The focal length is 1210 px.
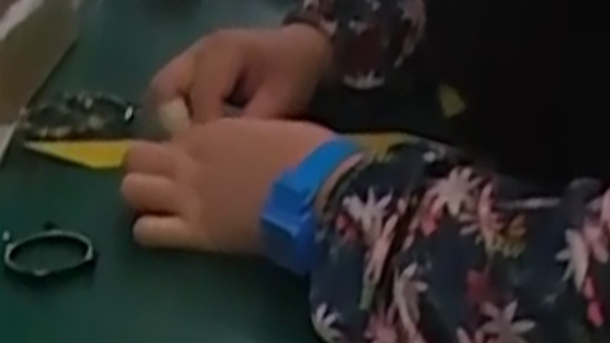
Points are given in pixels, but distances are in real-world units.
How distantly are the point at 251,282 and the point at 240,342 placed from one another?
4.3 cm

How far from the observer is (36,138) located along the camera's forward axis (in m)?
0.761

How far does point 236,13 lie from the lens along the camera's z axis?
1030mm

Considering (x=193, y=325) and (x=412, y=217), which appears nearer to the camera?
(x=412, y=217)

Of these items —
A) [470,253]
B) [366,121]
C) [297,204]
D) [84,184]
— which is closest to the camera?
[470,253]

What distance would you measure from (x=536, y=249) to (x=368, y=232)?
0.261ft

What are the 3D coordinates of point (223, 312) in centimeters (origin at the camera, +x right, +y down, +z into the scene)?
(-3.9, 6.8, 57.9)

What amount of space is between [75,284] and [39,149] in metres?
0.182

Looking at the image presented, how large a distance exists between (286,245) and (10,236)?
0.502 ft

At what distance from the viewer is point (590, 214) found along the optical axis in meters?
0.488

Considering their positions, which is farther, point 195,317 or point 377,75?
point 377,75

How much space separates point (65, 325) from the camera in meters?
0.601

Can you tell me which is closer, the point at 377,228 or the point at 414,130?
the point at 377,228

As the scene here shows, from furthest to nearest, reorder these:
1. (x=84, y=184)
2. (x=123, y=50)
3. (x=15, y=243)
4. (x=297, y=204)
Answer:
1. (x=123, y=50)
2. (x=84, y=184)
3. (x=15, y=243)
4. (x=297, y=204)

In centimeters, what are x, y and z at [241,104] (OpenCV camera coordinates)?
(-3.9, -4.1, 74.3)

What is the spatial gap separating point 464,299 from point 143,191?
205 millimetres

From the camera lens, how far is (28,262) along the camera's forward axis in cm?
60.0

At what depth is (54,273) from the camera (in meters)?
0.594

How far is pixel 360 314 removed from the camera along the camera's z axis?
0.521 meters

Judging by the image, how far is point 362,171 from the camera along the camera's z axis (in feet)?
1.791

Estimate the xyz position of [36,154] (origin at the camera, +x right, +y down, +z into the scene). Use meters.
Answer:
(-0.170, -0.011, 0.755)

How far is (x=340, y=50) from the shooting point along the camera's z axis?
2.476 ft

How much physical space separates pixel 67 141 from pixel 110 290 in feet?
0.614
